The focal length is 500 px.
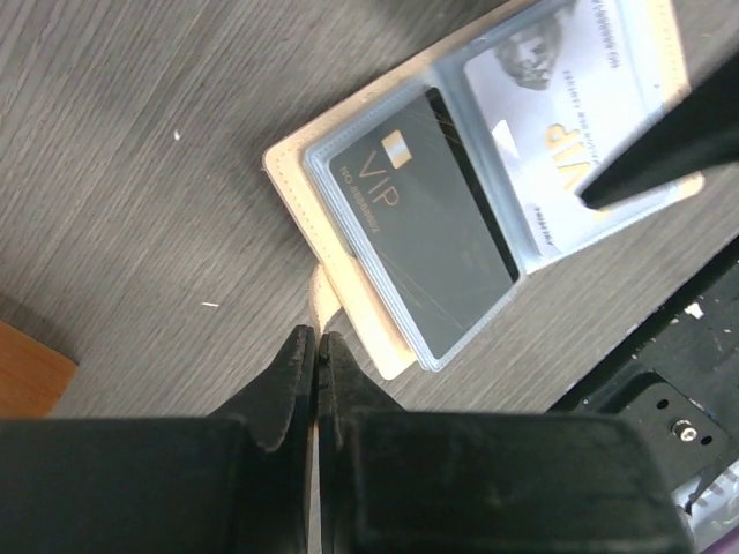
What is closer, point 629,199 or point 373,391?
point 373,391

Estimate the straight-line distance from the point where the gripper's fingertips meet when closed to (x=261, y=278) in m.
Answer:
0.066

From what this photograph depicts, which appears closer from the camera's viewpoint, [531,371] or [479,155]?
[479,155]

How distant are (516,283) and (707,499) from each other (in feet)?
0.673

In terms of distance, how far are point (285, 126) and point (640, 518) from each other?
17.4 centimetres

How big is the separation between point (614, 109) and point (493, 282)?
0.076 metres

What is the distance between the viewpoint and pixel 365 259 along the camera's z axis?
0.558 feet

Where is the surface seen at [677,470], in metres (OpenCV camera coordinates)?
(0.163, 0.103, 0.280)

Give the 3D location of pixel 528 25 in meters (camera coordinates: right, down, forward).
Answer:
(0.054, -0.087, 0.177)

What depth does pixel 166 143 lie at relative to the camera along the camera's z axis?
6.99 inches

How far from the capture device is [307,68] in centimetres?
17.7

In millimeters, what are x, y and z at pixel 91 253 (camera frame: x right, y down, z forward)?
(-110, -9, 187)

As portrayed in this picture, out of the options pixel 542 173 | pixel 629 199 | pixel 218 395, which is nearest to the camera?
pixel 629 199

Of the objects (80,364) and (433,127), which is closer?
(433,127)

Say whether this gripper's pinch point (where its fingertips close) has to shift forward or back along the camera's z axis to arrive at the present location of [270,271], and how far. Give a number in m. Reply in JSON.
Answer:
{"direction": "forward", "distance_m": 0.056}

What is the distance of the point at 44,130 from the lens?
168mm

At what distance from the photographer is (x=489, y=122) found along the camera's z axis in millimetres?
186

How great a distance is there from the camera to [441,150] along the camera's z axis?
0.181 metres

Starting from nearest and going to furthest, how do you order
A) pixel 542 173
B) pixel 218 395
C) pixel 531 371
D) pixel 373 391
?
pixel 373 391 < pixel 542 173 < pixel 218 395 < pixel 531 371

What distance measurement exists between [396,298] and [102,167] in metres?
0.119

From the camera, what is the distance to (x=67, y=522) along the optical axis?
29 millimetres

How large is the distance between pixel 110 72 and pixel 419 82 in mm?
107

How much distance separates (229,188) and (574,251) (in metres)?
0.142

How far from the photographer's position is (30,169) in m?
0.171

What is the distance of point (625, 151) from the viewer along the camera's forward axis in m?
0.121

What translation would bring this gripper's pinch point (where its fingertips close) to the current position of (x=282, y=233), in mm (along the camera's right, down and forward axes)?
(-19, -36, 51)

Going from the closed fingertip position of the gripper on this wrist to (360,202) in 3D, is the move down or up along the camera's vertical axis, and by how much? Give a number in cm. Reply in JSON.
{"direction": "up", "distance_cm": 4.3}
